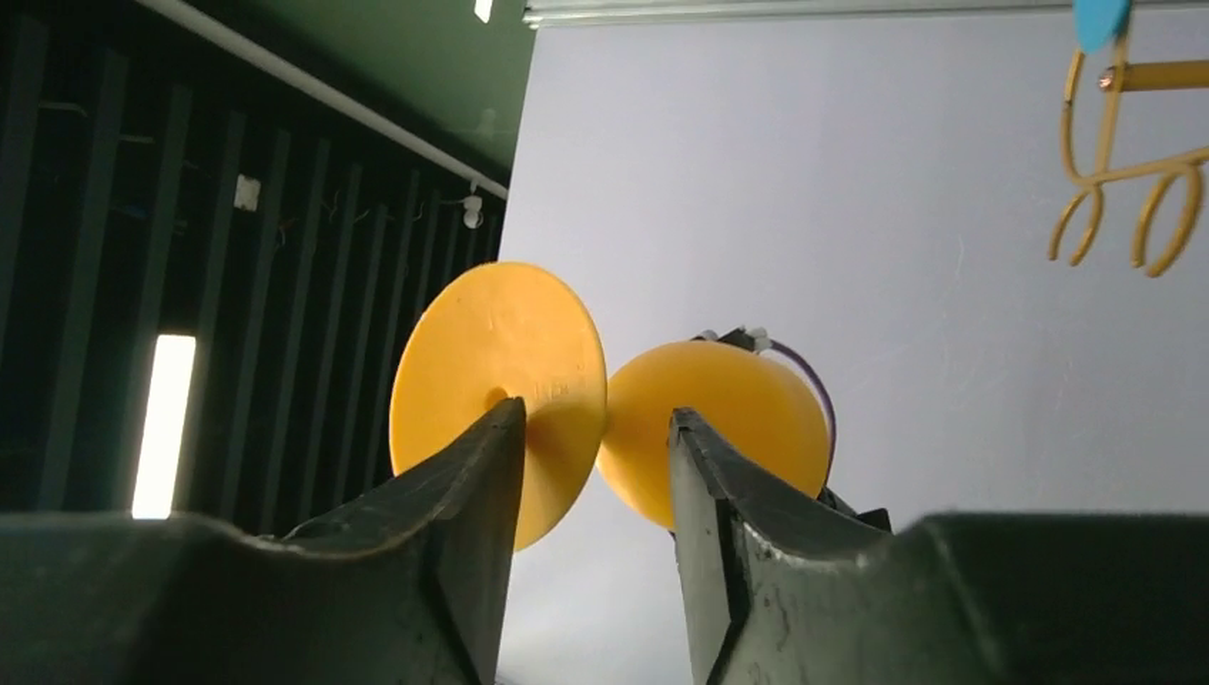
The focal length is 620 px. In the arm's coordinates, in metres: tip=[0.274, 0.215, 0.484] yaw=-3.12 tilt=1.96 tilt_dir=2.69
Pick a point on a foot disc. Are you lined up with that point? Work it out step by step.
Foot disc: pixel (501, 374)
Spot straight below the gripper: (595, 414)
Gap right in the image ≈ 0.001 m
Gap up in the image ≈ -0.003 m
Image right, in the arm's axes = (cos(yaw), sin(yaw)) = (cos(-3.12), sin(-3.12)) = (-1.000, -0.022)
Image up, in the arm's axes = (-sin(yaw), cos(yaw)) = (0.022, -1.000)
Move = gap right × image right + gap up × image up = 0.001 × (-1.000, -0.022) + (-0.003) × (0.022, -1.000) = (-0.001, 0.003) m
New position = tip + move = (0.274, 0.215) + (-0.001, 0.003) = (0.273, 0.218) m
Length of the move = √((-0.001)² + 0.003²) = 0.003 m
Lined up (within 0.02 m)? 0.003 < 0.02, so yes
